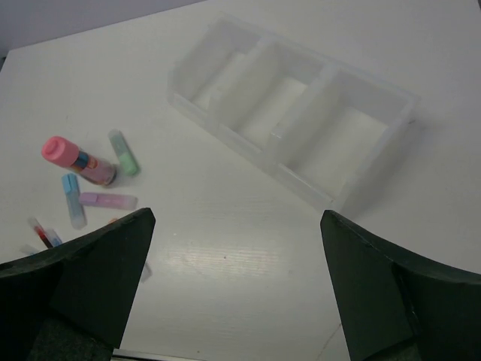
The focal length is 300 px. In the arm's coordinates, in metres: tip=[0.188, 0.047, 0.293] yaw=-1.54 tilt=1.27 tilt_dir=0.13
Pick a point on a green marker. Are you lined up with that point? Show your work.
Green marker: pixel (129, 165)
Going straight down, the gripper lands at: (307, 267)
Error right in the image ≈ -0.308 m
Error up in the image ≈ 0.186 m
Image right, in the arm's axes = (cos(yaw), sin(yaw)) = (cos(-1.54), sin(-1.54)) = (0.031, -1.000)
Image up, in the arm's axes = (-sin(yaw), cos(yaw)) = (1.000, 0.031)
Move = error right * image right + error up * image up = -0.308 * (0.031, -1.000) + 0.186 * (1.000, 0.031) = (0.176, 0.314) m
Goal = tip + move = (0.188, 0.047) + (0.176, 0.314) = (0.364, 0.361) m
Distance to move = sqrt(0.176^2 + 0.314^2) = 0.360 m
Lined up (within 0.02 m)? 0.360 >= 0.02, so no
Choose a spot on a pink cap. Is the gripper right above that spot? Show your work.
Pink cap: pixel (58, 150)
Going straight down, the gripper lands at: (307, 267)
Error right in the image ≈ -0.340 m
Error up in the image ≈ 0.165 m
Image right, in the arm's axes = (cos(yaw), sin(yaw)) = (cos(-1.54), sin(-1.54)) = (0.031, -1.000)
Image up, in the arm's axes = (-sin(yaw), cos(yaw)) = (1.000, 0.031)
Move = error right * image right + error up * image up = -0.340 * (0.031, -1.000) + 0.165 * (1.000, 0.031) = (0.154, 0.345) m
Goal = tip + move = (0.188, 0.047) + (0.154, 0.345) = (0.342, 0.392) m
Distance to move = sqrt(0.154^2 + 0.345^2) = 0.378 m
Lined up (within 0.02 m)? 0.378 >= 0.02, so no
